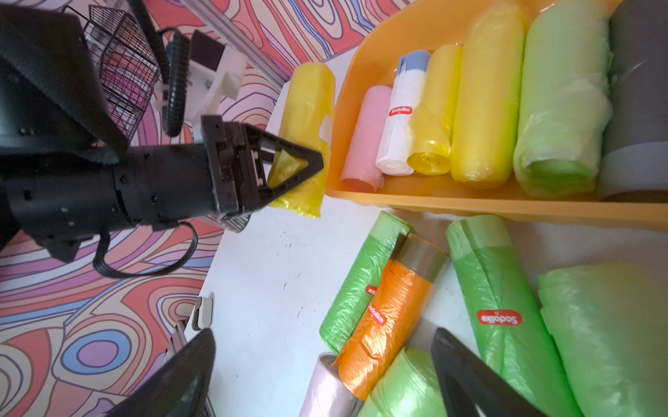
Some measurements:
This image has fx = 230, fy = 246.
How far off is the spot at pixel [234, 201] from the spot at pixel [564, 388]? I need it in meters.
About 0.230 m.
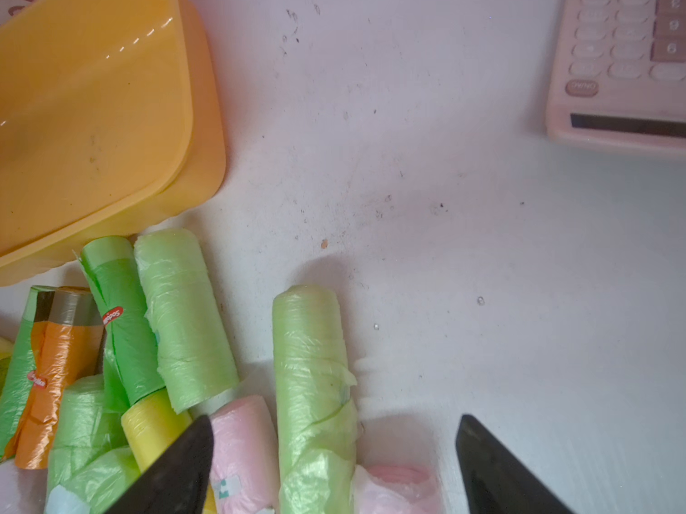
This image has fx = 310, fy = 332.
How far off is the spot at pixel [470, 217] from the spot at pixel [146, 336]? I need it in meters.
About 0.279 m.
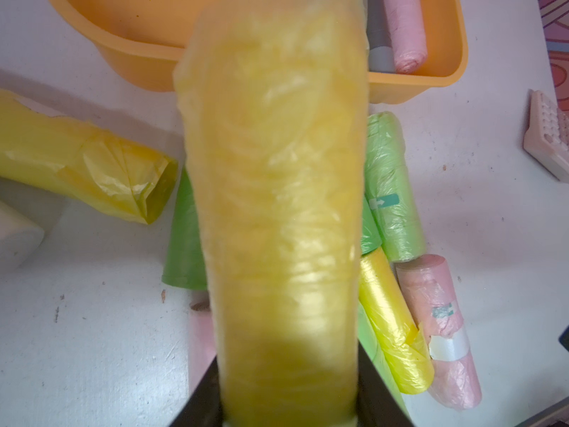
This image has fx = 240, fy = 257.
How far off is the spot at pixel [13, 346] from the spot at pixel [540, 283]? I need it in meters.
About 0.601 m.
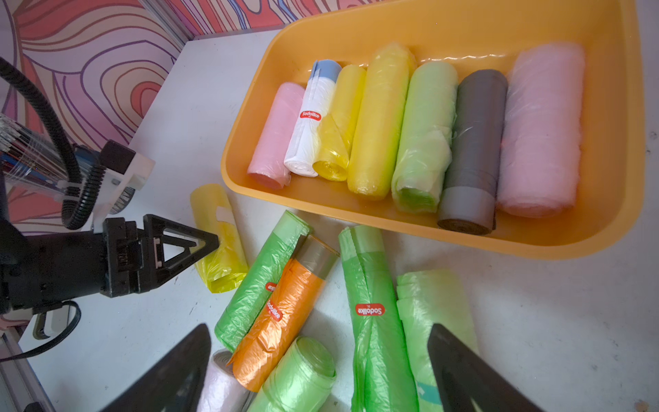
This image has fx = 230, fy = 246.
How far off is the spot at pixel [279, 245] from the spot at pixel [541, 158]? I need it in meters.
About 0.249 m.
